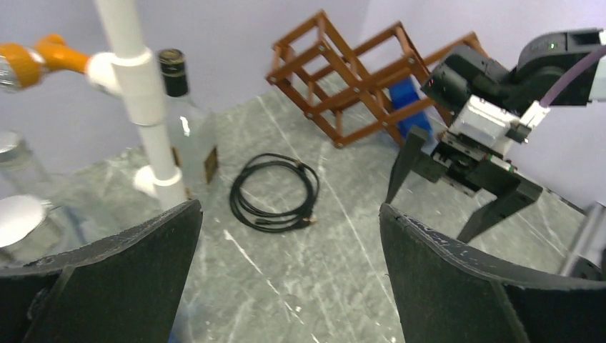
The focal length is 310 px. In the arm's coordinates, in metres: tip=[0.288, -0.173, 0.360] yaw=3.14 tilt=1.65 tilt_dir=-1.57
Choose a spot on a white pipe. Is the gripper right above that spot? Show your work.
White pipe: at (133, 61)
Spot straight below the gripper: below the image
Offset right in the image ≈ -0.132 m
Offset up in the image ≈ 0.148 m
Image right, in the arm's axes = (cos(yaw), sin(yaw)) = (cos(3.14), sin(3.14)) = (-1.000, 0.002)
Image up, in the arm's axes = (-sin(yaw), cos(yaw)) = (-0.002, -1.000)
Move = offset right × image right + offset up × image up = -0.132 × (-1.000, 0.002) + 0.148 × (-0.002, -1.000) = (0.132, -0.148) m
Goal = tip + move = (0.288, -0.173) + (0.132, -0.148) = (0.420, -0.321) m
Distance to move = √(0.132² + (-0.148)²) = 0.198 m
Lined up (within 0.02 m)? 0.198 ≥ 0.02, so no
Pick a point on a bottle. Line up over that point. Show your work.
Bottle: at (190, 123)
Spot straight below the gripper: below the image
Offset right in the image ≈ -0.125 m
Offset up in the image ≈ 0.233 m
Image right, in the arm's axes = (cos(yaw), sin(yaw)) = (cos(3.14), sin(3.14)) = (-1.000, 0.002)
Image up, in the arm's axes = (-sin(yaw), cos(yaw)) = (-0.002, -1.000)
Move = offset right × image right + offset up × image up = -0.125 × (-1.000, 0.002) + 0.233 × (-0.002, -1.000) = (0.125, -0.233) m
Goal = tip + move = (0.288, -0.173) + (0.125, -0.233) = (0.413, -0.406) m
Distance to move = √(0.125² + (-0.233)²) = 0.264 m
Lined up before the move (within 0.02 m)? 0.264 ≥ 0.02, so no
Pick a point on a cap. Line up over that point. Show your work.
Cap: at (171, 57)
Spot straight below the gripper: below the image
Offset right in the image ≈ -0.136 m
Offset up in the image ≈ 0.239 m
Image right, in the arm's axes = (cos(yaw), sin(yaw)) = (cos(3.14), sin(3.14)) = (-1.000, 0.002)
Image up, in the arm's axes = (-sin(yaw), cos(yaw)) = (-0.002, -1.000)
Move = offset right × image right + offset up × image up = -0.136 × (-1.000, 0.002) + 0.239 × (-0.002, -1.000) = (0.136, -0.239) m
Goal = tip + move = (0.288, -0.173) + (0.136, -0.239) = (0.424, -0.412) m
Distance to move = √(0.136² + (-0.239)²) = 0.275 m
Lined up before the move (within 0.02 m)? 0.275 ≥ 0.02, so no
